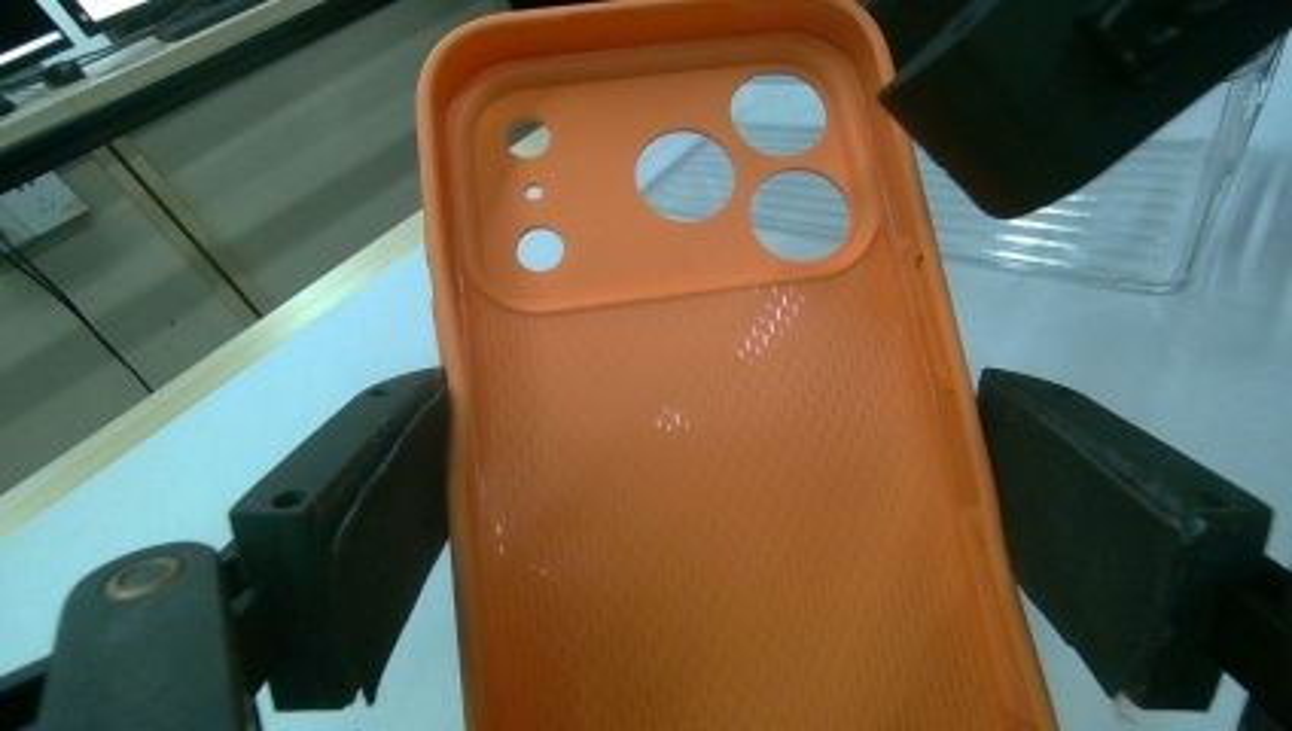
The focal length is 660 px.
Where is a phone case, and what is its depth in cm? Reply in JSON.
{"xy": [732, 571], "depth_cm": 8.3}
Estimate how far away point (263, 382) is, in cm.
33.2
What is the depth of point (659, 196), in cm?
34.6
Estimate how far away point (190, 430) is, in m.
0.32
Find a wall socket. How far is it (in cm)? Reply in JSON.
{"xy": [41, 205], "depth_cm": 104.0}
